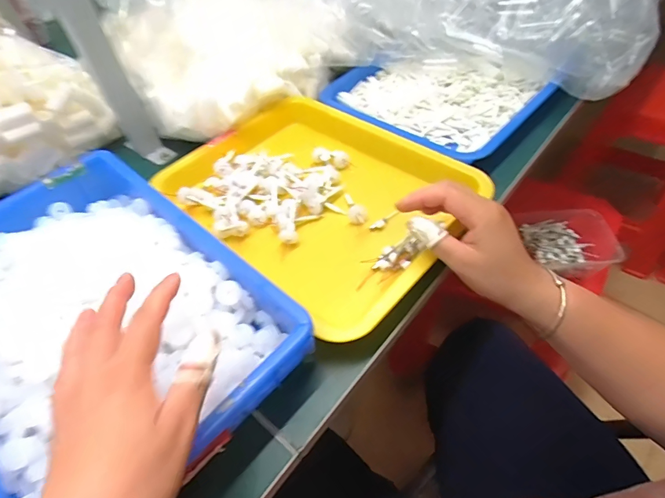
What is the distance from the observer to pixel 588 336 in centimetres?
34.0

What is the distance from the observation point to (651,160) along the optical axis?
118.5 centimetres

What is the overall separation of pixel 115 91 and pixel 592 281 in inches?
29.82

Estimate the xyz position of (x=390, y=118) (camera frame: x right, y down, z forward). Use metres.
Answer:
(0.080, -0.178, 0.541)

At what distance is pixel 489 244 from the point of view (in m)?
0.330

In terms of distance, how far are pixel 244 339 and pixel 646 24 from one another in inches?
24.82

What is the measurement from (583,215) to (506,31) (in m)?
0.333

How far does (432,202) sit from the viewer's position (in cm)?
35.0

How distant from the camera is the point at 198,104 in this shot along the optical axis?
49.6cm

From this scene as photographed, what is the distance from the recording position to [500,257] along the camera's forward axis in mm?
331

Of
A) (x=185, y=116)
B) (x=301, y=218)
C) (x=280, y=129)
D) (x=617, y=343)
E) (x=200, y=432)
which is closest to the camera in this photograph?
(x=200, y=432)

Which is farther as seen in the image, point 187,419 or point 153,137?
point 153,137

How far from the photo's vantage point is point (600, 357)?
0.342 metres

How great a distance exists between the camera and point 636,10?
552 mm

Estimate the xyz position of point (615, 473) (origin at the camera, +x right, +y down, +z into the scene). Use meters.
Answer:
(0.348, 0.276, 0.486)

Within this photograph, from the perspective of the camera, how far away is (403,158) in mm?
492

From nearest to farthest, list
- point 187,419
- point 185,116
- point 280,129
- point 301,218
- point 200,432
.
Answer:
point 187,419 → point 200,432 → point 301,218 → point 185,116 → point 280,129

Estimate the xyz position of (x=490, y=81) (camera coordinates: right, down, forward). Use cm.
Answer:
(22.7, -24.1, 56.8)

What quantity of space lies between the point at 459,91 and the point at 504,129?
0.418ft

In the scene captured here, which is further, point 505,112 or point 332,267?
point 505,112

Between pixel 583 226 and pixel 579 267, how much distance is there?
0.084 meters

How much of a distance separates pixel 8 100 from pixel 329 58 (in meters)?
0.415
